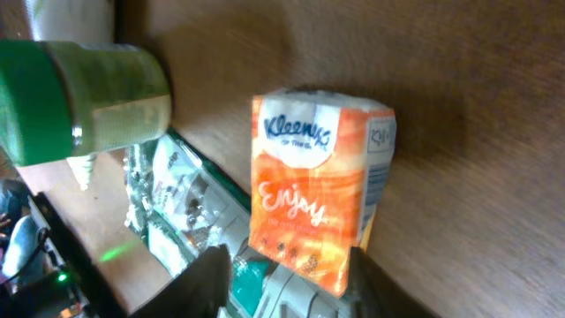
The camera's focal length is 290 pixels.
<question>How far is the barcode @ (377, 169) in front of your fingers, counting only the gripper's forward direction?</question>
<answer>2.2 centimeters</answer>
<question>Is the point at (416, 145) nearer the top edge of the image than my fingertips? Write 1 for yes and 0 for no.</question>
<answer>1</answer>
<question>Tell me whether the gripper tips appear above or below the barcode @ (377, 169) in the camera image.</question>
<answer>below</answer>
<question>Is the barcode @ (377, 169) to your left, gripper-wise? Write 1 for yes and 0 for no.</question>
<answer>0</answer>
